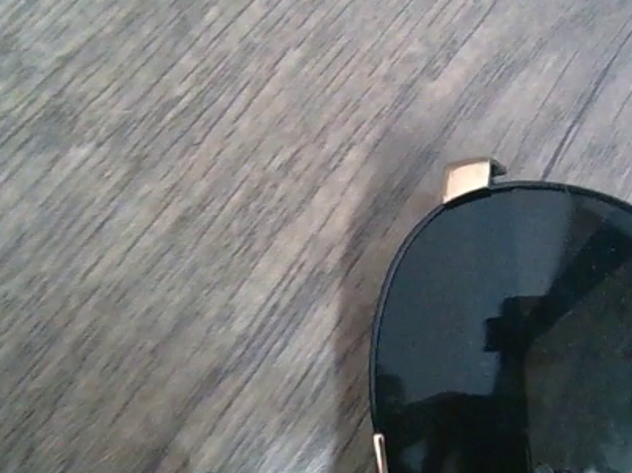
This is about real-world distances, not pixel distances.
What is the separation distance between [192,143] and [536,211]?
2.25 inches

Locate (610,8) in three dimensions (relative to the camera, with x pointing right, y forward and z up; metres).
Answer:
(0.067, 0.139, 0.052)

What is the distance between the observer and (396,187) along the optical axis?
0.116 meters

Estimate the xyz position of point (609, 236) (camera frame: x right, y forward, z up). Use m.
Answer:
(0.048, 0.097, 0.000)

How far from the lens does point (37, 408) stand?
93 millimetres

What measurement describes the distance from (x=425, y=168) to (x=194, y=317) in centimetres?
5.1

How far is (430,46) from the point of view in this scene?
0.123 meters

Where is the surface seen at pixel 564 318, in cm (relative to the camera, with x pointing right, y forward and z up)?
(4.0, 9.7, -1.3)

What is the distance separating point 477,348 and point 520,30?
0.072 metres

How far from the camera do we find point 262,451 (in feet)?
0.334

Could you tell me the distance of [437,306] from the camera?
0.320 feet

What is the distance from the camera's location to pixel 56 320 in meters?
0.096

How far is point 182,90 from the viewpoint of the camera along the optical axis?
0.107 metres

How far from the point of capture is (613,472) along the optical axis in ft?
0.311

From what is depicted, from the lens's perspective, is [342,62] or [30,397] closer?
[30,397]

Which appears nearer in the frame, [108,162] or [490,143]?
[108,162]

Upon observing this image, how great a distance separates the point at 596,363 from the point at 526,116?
56 mm

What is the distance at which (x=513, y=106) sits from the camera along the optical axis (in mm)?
127
